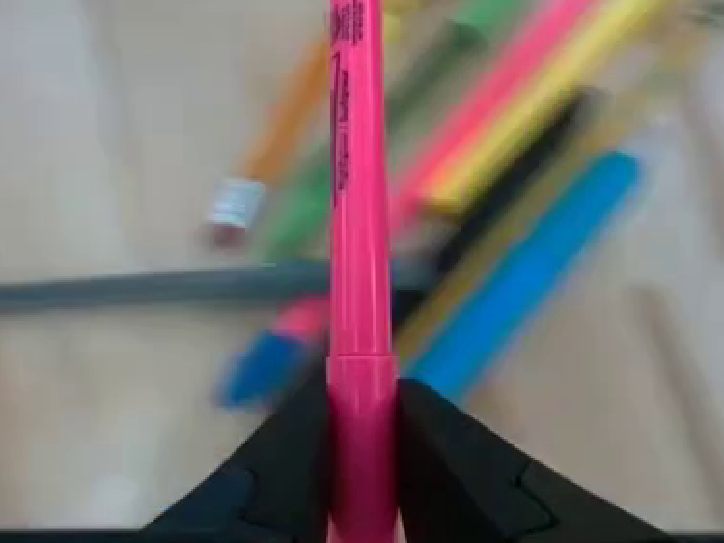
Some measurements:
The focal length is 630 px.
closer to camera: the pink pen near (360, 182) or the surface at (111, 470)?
The pink pen near (360, 182).
